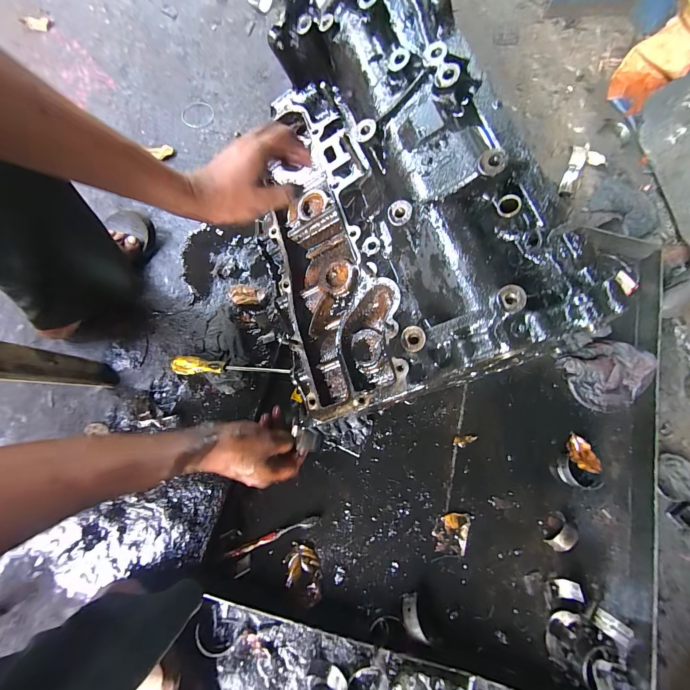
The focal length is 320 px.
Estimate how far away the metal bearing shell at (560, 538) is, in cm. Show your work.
Opposite edges: (550, 547), (575, 529)
True size across the view ≈ 5.1 cm
Apparent size = √((575 − 550)² + (547 − 529)²) = 31 px
Distance = focal length × true size / apparent size = 320 × 5.1 / 31 = 52.6 cm
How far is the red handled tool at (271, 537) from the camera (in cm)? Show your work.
Opposite edges: (224, 557), (319, 518)
True size across the view ≈ 16.7 cm
Apparent size = √((319 − 224)² + (557 − 518)²) = 103 px
Distance = focal length × true size / apparent size = 320 × 16.7 / 103 = 51.9 cm
